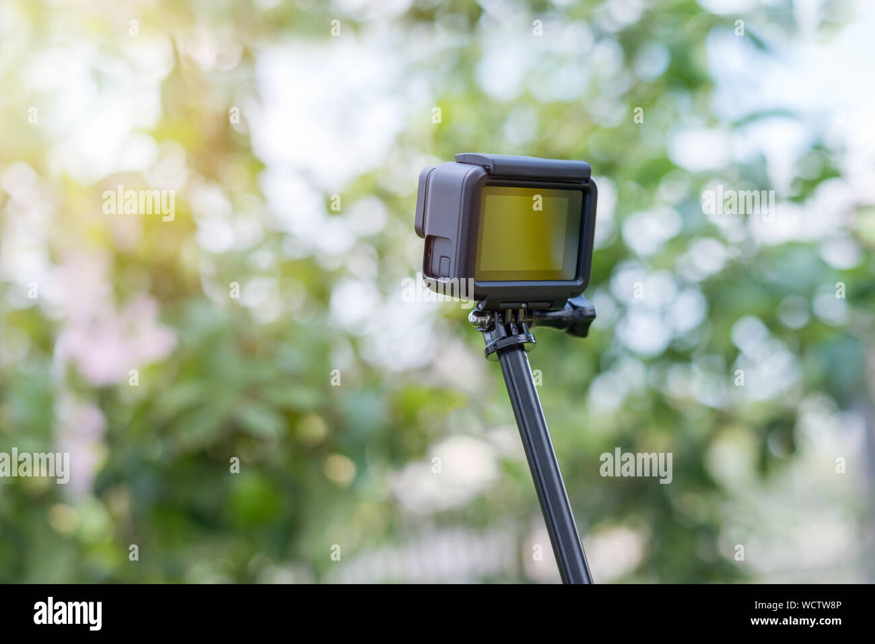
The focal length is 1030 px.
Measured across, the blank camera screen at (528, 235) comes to 0.044 metres.
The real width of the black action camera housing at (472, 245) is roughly 0.071 metres.
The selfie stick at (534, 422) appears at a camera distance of 0.396 metres.
